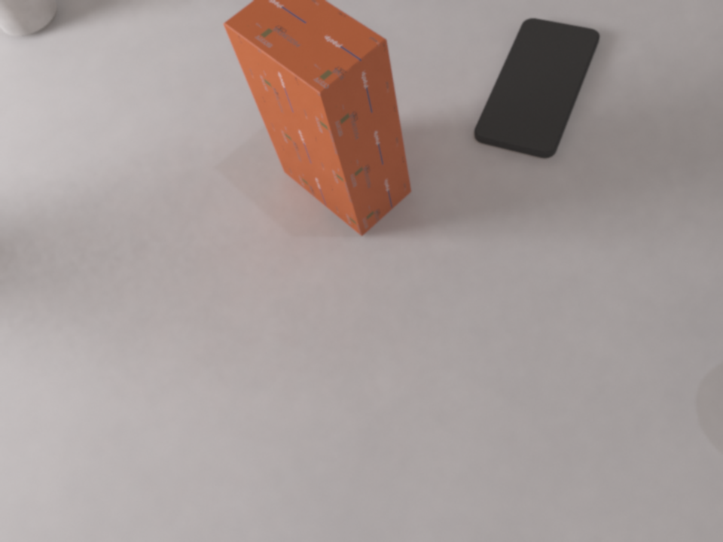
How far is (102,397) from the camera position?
602mm

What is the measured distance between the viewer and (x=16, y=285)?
670mm

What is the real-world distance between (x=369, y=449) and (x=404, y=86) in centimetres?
35.6

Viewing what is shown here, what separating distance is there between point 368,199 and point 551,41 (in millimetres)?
257

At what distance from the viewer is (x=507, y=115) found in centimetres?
66.6

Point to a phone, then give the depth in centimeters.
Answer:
(537, 87), 67.6 centimeters

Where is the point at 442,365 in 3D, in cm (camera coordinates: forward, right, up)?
(57.0, 6.3, -7.4)

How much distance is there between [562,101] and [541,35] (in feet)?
0.281

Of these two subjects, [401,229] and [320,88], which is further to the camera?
[401,229]

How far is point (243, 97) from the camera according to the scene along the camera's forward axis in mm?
738

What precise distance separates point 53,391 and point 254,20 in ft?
1.134

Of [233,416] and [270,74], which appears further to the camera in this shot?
[233,416]

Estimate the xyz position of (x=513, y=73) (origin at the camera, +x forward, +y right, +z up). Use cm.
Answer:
(68.9, 14.3, 18.7)

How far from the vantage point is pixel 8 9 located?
0.796 metres

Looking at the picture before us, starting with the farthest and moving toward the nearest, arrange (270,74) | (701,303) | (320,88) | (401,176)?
(401,176)
(701,303)
(270,74)
(320,88)

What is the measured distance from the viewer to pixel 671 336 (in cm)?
55.4

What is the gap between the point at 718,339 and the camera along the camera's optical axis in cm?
54.7

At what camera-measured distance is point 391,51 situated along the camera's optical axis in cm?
73.7
